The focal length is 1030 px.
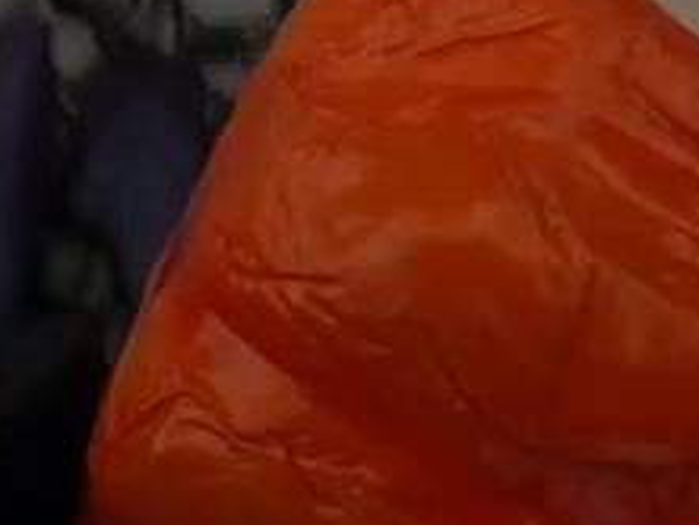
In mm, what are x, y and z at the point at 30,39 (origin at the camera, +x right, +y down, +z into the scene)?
(-83, -58, 259)

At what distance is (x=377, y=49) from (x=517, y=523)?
40 millimetres

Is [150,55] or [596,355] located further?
[150,55]

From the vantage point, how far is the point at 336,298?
0.249 ft

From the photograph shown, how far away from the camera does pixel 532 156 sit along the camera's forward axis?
0.077m

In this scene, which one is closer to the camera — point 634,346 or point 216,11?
point 634,346

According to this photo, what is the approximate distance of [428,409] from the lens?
0.077 meters

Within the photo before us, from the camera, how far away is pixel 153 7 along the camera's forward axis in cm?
33.8

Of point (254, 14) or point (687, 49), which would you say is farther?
point (254, 14)

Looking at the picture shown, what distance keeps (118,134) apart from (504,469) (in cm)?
23.9

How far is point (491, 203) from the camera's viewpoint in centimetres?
7.5

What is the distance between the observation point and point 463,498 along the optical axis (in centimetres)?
8.0

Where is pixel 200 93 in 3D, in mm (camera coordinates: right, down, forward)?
(-47, -54, 324)

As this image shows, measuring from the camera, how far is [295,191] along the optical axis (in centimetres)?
8.0

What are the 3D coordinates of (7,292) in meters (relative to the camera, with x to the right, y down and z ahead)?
(-0.094, 0.008, 0.280)

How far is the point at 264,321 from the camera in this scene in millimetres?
79

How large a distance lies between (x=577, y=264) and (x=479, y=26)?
0.073 ft

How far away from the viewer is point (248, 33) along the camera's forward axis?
0.345 m

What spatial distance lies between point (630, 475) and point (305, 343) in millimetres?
26

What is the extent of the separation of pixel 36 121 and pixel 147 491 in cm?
20.2
